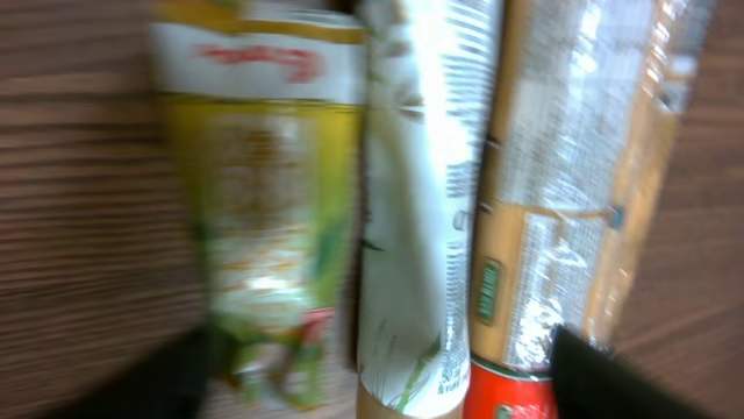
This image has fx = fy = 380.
- Sideways adjustment for the tube at (419,198)? Use millimetres. Positive means right.
= 15
- I need the offset from my fingertips to the blurred packet at (262,210) along my own left/right, up/down and forward/back axes. Use millimetres. Positive means right and down and forward.
= -30, -26, 24
- right of the claw: the pasta pack at (581,175)? (yes/no)
= Yes.
- Determine the axial distance between the fingertips and the pasta pack at (581,175). Use millimetres.
= 63
- What advance is still needed to bring the fingertips level with the tube at (419,198)? Use millimetres.
= 36
